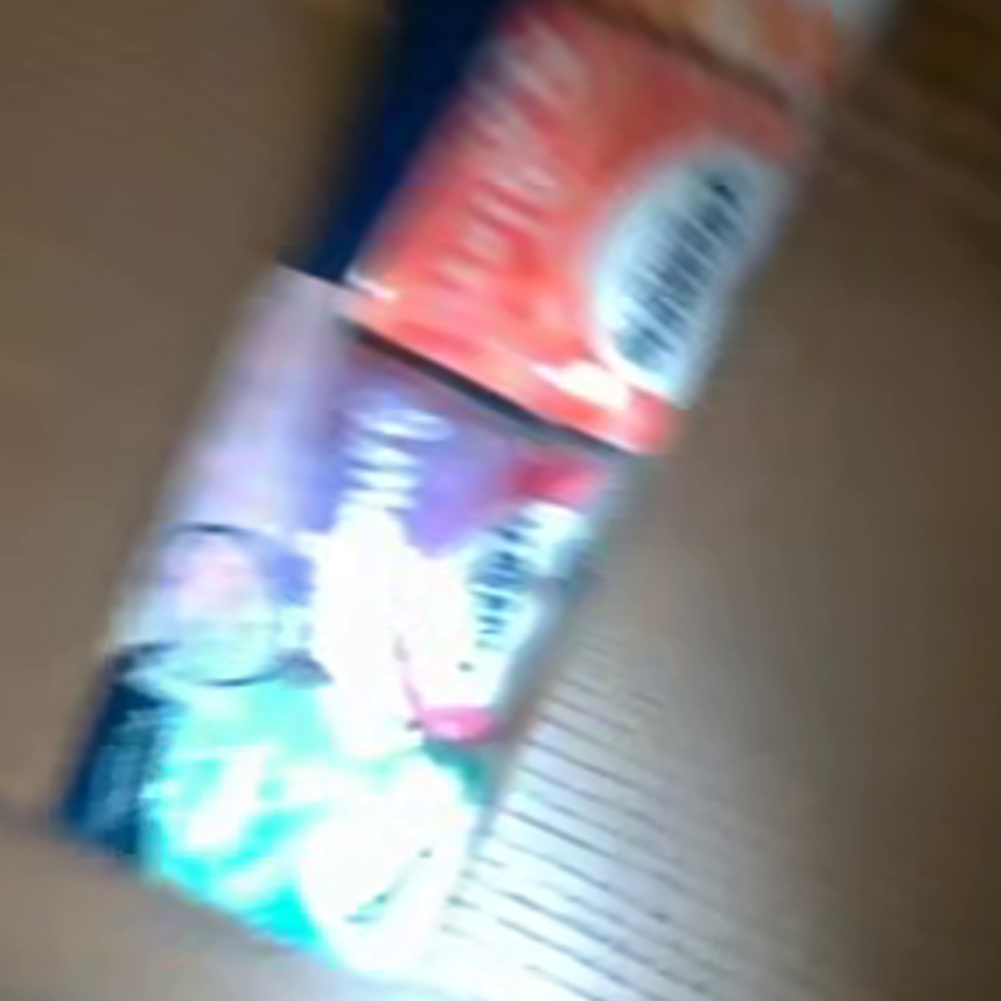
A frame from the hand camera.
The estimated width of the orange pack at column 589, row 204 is 4.6 cm.
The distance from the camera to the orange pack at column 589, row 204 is 15.5 cm.
